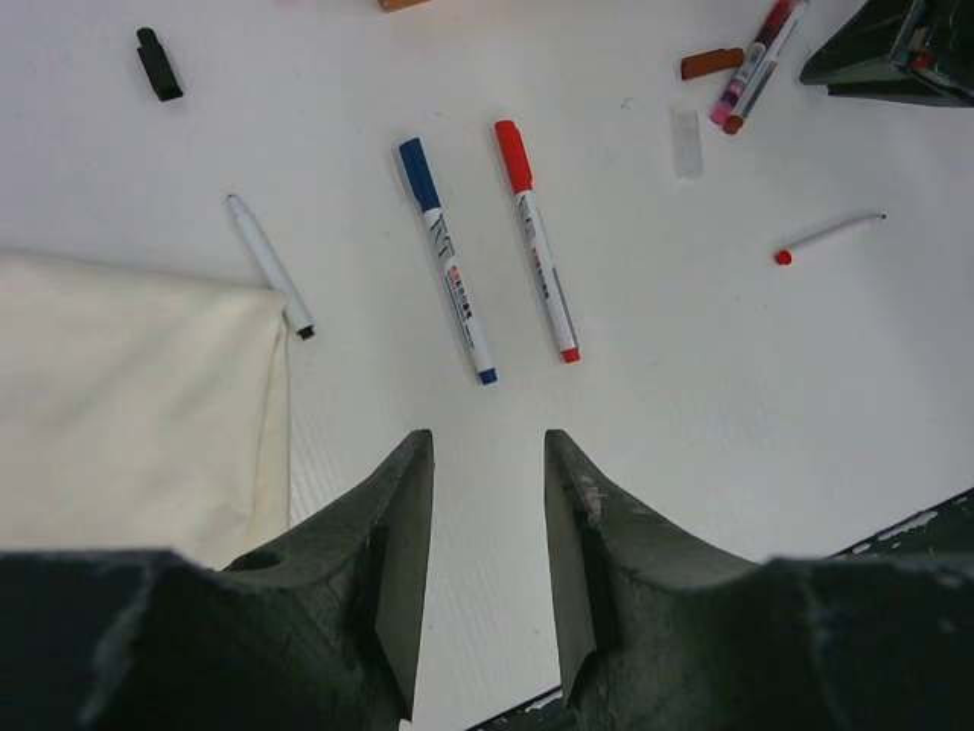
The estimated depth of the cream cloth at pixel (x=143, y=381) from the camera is 28.1 cm.
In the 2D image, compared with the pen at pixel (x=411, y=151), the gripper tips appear lower.
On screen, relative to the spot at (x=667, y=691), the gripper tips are higher.
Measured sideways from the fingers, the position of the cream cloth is 16.5 cm left.
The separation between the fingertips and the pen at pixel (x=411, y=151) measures 21.9 cm.
